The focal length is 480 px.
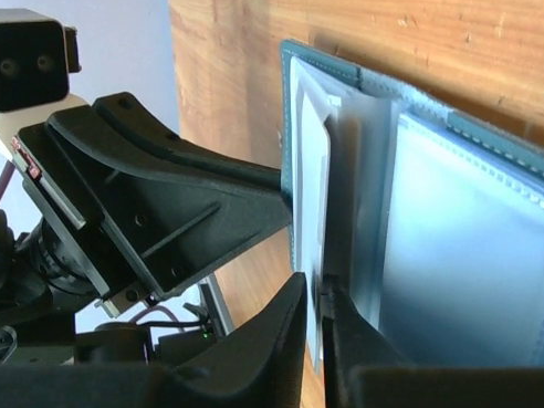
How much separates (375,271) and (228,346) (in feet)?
0.20

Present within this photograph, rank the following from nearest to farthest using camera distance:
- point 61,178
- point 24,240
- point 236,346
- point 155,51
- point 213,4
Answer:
point 236,346
point 61,178
point 24,240
point 213,4
point 155,51

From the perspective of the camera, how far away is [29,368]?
0.119ft

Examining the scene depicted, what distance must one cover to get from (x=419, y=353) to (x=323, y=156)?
0.06 metres

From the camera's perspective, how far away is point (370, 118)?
127 mm

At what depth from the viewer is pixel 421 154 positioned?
0.11 meters

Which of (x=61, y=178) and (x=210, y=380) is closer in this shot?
(x=210, y=380)

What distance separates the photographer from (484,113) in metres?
0.09

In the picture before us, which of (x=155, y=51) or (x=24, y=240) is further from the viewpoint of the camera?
(x=155, y=51)

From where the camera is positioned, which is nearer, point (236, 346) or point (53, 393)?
point (53, 393)

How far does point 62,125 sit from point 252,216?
0.10m

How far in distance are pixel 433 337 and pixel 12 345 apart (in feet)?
0.96

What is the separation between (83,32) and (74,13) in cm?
2.3

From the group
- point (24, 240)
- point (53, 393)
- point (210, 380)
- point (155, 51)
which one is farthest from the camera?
point (155, 51)

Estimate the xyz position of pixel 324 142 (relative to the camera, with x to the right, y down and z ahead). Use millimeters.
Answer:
(15, -17, 133)

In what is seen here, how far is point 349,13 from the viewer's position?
0.489 feet

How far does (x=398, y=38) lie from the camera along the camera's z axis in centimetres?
12.3

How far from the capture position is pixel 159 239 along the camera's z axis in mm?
235

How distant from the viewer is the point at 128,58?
68.3 centimetres

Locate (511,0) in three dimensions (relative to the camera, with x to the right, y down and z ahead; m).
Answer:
(0.044, -0.038, 0.084)

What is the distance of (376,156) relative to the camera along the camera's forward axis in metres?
0.13

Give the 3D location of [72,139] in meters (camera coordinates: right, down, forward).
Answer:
(-0.088, -0.028, 0.226)

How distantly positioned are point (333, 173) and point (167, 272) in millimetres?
121
